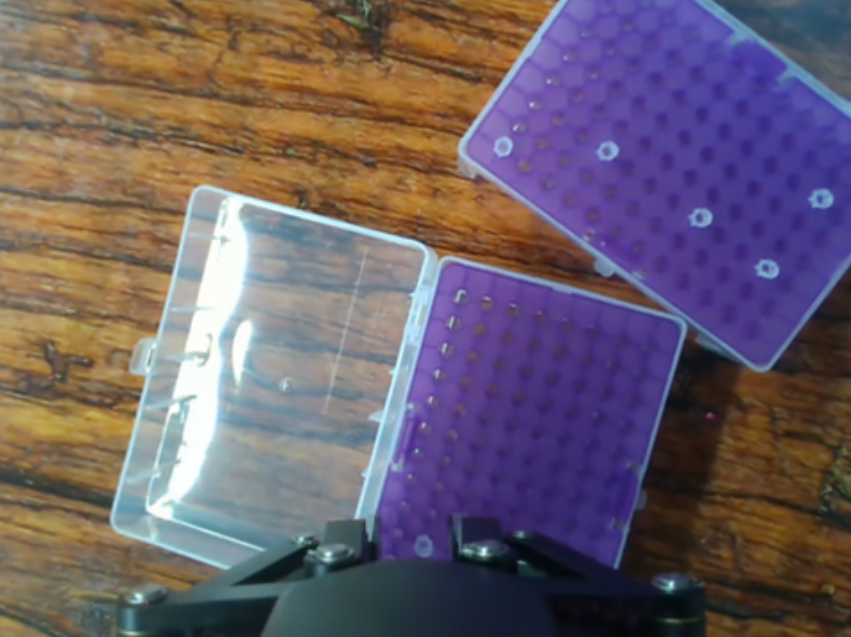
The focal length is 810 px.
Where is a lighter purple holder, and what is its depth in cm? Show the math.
Pixel: (545, 423)
Endpoints: (406, 403), (645, 466)
Size in the image = sqrt((645 - 406)**2 + (466 - 403)**2) = 247 px
Actual size ~ 7.9 cm
Distance = focal length * actual size / size in the image = 810 * 7.9 / 247 = 25.9 cm
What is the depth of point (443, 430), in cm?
25.9
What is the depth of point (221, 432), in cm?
30.2
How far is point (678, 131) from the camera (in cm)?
25.4
